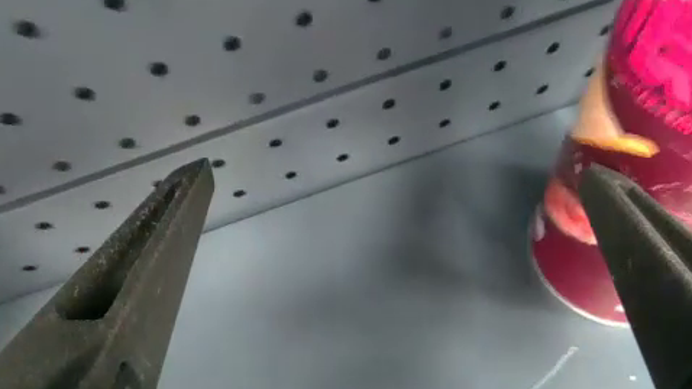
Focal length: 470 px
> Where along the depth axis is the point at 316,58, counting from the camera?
16.9cm
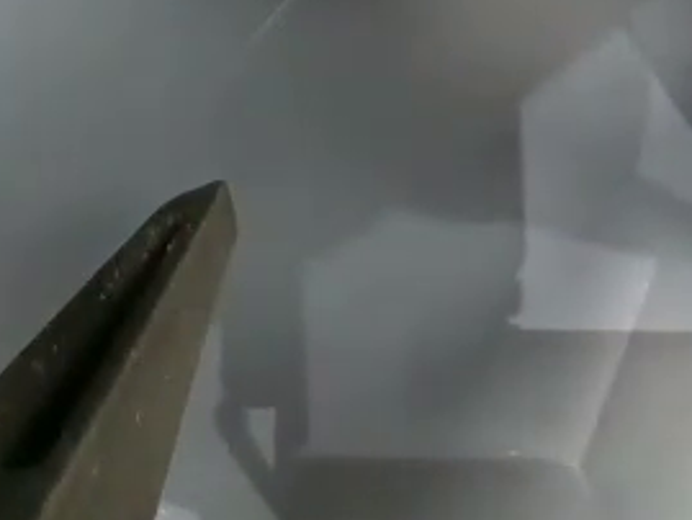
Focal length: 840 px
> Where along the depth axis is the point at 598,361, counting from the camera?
16.7cm
